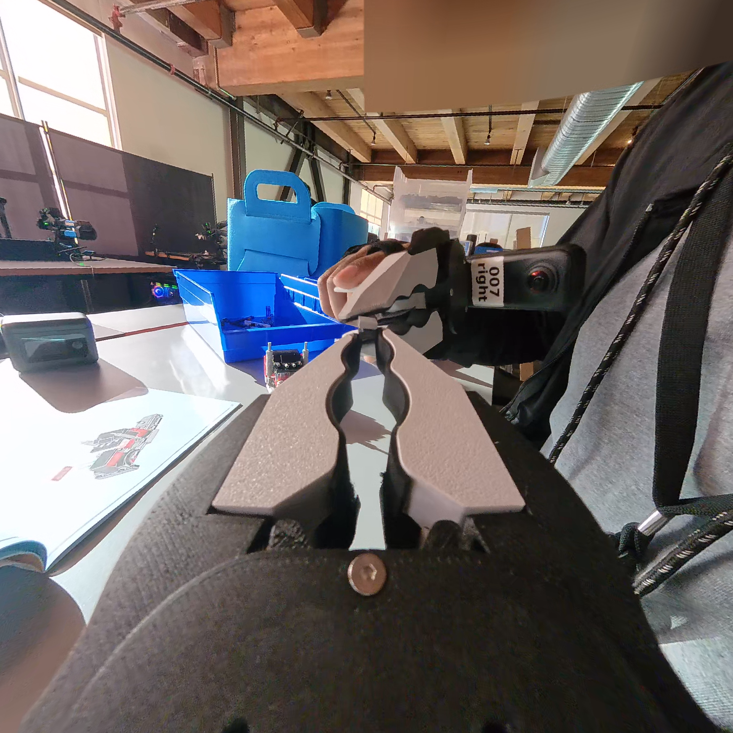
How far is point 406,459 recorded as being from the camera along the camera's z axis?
2.91 inches

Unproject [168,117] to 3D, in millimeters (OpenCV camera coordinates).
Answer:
(-2450, -3078, 3806)

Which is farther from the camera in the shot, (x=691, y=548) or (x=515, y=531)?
(x=691, y=548)

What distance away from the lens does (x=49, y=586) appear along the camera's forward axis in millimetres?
154

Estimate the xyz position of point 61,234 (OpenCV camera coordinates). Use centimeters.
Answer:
(-204.6, -88.5, 206.4)

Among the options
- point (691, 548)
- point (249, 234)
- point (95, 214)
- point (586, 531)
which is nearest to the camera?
point (586, 531)

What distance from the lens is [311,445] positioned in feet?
0.26

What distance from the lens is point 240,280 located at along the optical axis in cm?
67.0

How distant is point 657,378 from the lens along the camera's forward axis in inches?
6.46

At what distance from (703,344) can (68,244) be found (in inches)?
118.97

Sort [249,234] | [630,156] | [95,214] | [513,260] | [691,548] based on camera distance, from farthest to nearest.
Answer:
[95,214] > [249,234] > [630,156] > [513,260] > [691,548]

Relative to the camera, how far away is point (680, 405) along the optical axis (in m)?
0.15

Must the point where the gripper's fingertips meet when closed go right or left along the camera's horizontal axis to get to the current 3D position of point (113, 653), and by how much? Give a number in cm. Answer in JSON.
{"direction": "left", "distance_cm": 3.8}

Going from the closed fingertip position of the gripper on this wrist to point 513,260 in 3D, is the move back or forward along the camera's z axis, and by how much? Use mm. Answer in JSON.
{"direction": "forward", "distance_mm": 78}

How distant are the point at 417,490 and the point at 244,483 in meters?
0.04

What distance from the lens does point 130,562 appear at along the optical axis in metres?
0.06

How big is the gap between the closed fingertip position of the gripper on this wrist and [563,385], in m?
0.25

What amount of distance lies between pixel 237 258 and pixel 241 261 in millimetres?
17

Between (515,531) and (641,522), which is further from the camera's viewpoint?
(641,522)

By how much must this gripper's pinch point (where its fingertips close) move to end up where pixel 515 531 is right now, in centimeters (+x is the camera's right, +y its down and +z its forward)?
(2.9, 4.8, -9.2)

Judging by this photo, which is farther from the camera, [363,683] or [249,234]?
[249,234]

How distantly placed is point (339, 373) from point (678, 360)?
178mm

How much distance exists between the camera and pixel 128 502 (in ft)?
0.68

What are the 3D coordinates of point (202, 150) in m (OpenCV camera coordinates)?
(-2.288, -3.025, 4.301)

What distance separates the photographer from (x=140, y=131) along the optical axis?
3568 millimetres

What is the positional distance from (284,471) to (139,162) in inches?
193.35

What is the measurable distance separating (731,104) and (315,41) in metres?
4.78
